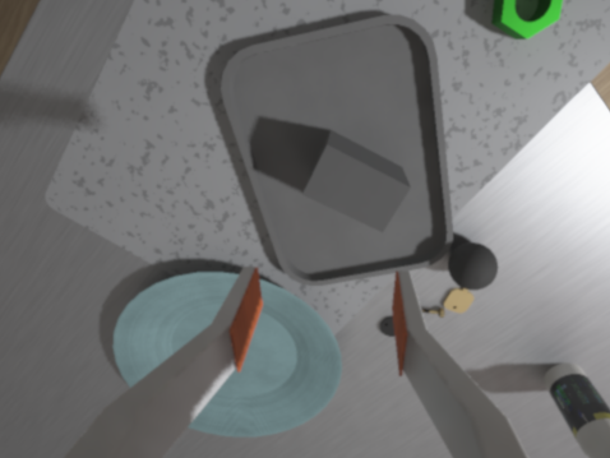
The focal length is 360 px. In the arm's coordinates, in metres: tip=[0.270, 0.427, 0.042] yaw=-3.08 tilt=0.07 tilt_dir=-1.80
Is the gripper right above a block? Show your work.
Block: pixel (356, 181)
Spot straight below the gripper: (338, 181)
Gap right in the image ≈ 0.013 m
Gap up in the image ≈ 0.000 m
Image right, in the arm's axes = (cos(yaw), sin(yaw)) = (cos(-3.08), sin(-3.08)) = (-0.998, -0.062)
Image up, in the arm's axes = (-sin(yaw), cos(yaw)) = (0.062, -0.998)
Move = gap right × image right + gap up × image up = 0.013 × (-0.998, -0.062) + 0.000 × (0.062, -0.998) = (-0.013, -0.001) m
New position = tip + move = (0.270, 0.427) + (-0.013, -0.001) = (0.257, 0.426) m
Length of the move = √((-0.013)² + (-0.001)²) = 0.013 m
Lined up (within 0.02 m)? 0.013 < 0.02, so yes
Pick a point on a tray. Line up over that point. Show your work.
Tray: pixel (363, 105)
Spot straight below the gripper: (338, 181)
Gap right in the image ≈ 0.017 m
Gap up in the image ≈ 0.045 m
Image right, in the arm's axes = (cos(yaw), sin(yaw)) = (cos(-3.08), sin(-3.08)) = (-0.998, -0.062)
Image up, in the arm's axes = (-sin(yaw), cos(yaw)) = (0.062, -0.998)
Move = gap right × image right + gap up × image up = 0.017 × (-0.998, -0.062) + 0.045 × (0.062, -0.998) = (-0.014, -0.046) m
New position = tip + move = (0.270, 0.427) + (-0.014, -0.046) = (0.256, 0.381) m
Length of the move = √((-0.014)² + (-0.046)²) = 0.048 m
Lined up already (within 0.02 m)? 0.048 ≥ 0.02, so no
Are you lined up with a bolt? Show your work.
Bolt: pixel (435, 311)
Spot straight below the gripper: (338, 181)
Gap right in the image ≈ 0.099 m
Gap up in the image ≈ -0.153 m
Image right, in the arm's axes = (cos(yaw), sin(yaw)) = (cos(-3.08), sin(-3.08)) = (-0.998, -0.062)
Image up, in the arm's axes = (-sin(yaw), cos(yaw)) = (0.062, -0.998)
Move = gap right × image right + gap up × image up = 0.099 × (-0.998, -0.062) + (-0.153) × (0.062, -0.998) = (-0.108, 0.147) m
New position = tip + move = (0.270, 0.427) + (-0.108, 0.147) = (0.162, 0.574) m
Length of the move = √((-0.108)² + 0.147²) = 0.182 m
Lined up (within 0.02 m)? 0.182 ≥ 0.02, so no
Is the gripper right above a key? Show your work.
Key: pixel (387, 327)
Spot straight below the gripper: (338, 181)
Gap right in the image ≈ 0.051 m
Gap up in the image ≈ -0.177 m
Image right, in the arm's axes = (cos(yaw), sin(yaw)) = (cos(-3.08), sin(-3.08)) = (-0.998, -0.062)
Image up, in the arm's axes = (-sin(yaw), cos(yaw)) = (0.062, -0.998)
Move = gap right × image right + gap up × image up = 0.051 × (-0.998, -0.062) + (-0.177) × (0.062, -0.998) = (-0.062, 0.173) m
New position = tip + move = (0.270, 0.427) + (-0.062, 0.173) = (0.208, 0.600) m
Length of the move = √((-0.062)² + 0.173²) = 0.184 m
Lined up (within 0.02 m)? 0.184 ≥ 0.02, so no
